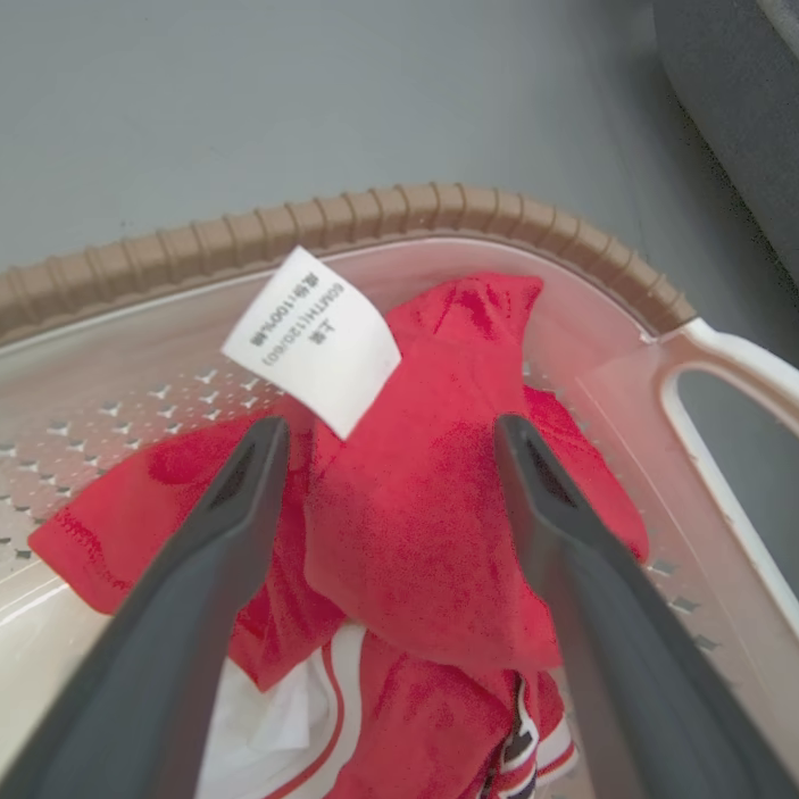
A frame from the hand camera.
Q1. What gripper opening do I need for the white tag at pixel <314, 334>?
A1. roughly 0.029 metres

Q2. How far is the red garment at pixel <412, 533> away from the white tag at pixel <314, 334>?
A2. roughly 0.042 metres

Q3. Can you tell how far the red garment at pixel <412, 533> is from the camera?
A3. roughly 0.106 metres

